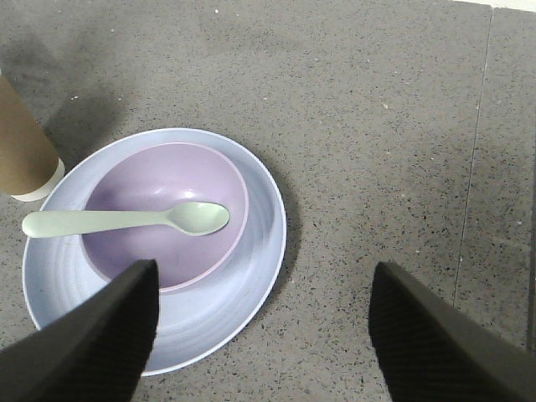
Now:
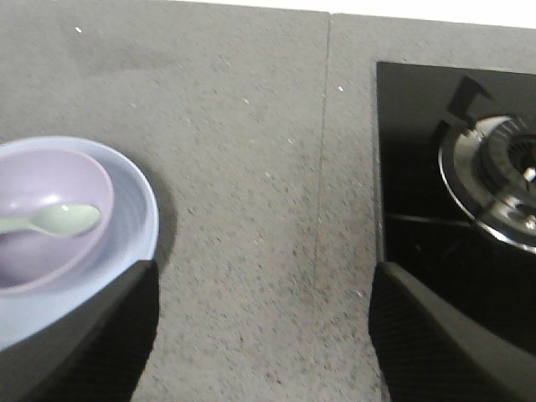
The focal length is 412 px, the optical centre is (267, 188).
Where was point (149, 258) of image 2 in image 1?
[275, 275]
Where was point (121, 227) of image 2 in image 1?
[247, 232]
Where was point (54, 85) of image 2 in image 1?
[190, 70]
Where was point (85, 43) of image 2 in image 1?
[222, 26]
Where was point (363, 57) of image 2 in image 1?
[529, 64]
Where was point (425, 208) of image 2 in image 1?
out of view
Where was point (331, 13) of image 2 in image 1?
[493, 7]
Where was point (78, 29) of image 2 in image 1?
[216, 11]
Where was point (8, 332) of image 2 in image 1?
hidden
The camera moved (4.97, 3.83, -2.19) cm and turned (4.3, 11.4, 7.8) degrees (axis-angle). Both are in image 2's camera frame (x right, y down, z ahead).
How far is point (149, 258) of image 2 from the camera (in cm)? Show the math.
In image 1: (275, 275)
Lens distortion: small
With the camera's turn undone = (275, 275) rotated by (-4.3, -11.4, -7.8) degrees = (206, 313)
Parallax in x = 206 - 149 = 57 px
Pixels from centre = 206 - 267 = -61 px
Depth = (focal length × move right - pixels from centre × move ahead) / parallax = (412 × 4.97 - (-61) × (-2.19)) / 57 = (2047.64 - 133.59) / 57 = 1914.05 / 57 = 33.6 cm
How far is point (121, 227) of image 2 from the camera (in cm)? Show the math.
In image 1: (247, 232)
Lens distortion: small
With the camera's turn undone = (247, 232) rotated by (-4.3, -11.4, -7.8) degrees = (171, 273)
Parallax in x = 171 - 121 = 50 px
Pixels from centre = 171 - 267 = -96 px
Depth = (focal length × move right - pixels from centre × move ahead) / parallax = (412 × 4.97 - (-96) × (-2.19)) / 50 = (2047.64 - 210.24) / 50 = 1837.4 / 50 = 36.7 cm
